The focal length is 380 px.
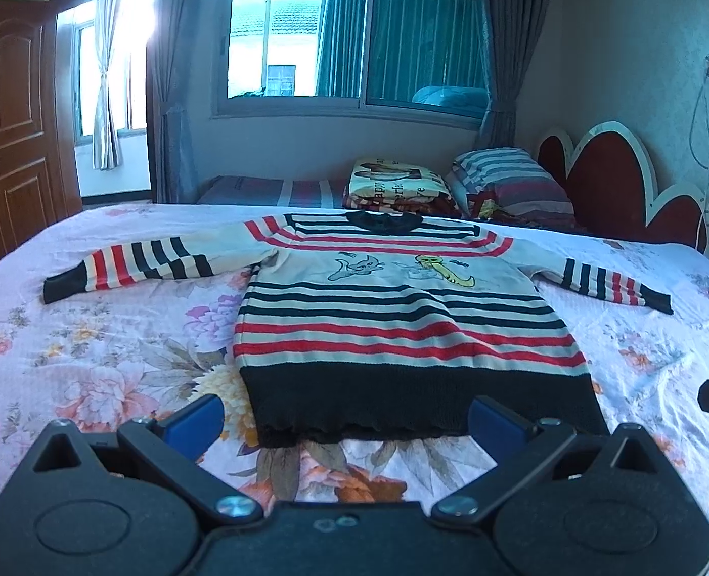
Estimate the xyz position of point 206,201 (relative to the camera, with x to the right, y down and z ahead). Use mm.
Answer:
(-711, -425, 1675)

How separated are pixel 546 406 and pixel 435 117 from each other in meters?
2.08

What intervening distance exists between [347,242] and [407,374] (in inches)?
13.24

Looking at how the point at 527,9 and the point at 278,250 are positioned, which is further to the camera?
the point at 527,9

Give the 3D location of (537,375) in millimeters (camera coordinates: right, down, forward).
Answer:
(207, 96, 380)

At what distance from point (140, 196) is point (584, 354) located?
145.95 inches

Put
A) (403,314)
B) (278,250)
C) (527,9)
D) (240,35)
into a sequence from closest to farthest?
(403,314)
(278,250)
(527,9)
(240,35)

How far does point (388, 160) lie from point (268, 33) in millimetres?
1210

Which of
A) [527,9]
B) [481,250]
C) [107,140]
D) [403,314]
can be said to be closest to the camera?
[403,314]

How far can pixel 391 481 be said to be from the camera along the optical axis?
27.0cm

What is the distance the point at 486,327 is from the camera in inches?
17.95

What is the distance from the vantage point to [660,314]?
53.2cm

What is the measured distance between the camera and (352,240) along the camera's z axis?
66.8cm

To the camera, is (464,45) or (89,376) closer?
(89,376)

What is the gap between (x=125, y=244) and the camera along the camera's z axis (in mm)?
584

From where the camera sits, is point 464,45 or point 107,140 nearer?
point 464,45

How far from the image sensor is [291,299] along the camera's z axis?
18.72 inches

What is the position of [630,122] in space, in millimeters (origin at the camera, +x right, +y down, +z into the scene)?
(1373, -853, 1357)

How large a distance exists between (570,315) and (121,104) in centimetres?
423.0

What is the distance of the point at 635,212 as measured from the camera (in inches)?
52.37

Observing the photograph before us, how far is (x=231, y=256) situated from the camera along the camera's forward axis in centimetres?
54.0

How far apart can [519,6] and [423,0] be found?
1.993 ft

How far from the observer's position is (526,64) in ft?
6.01
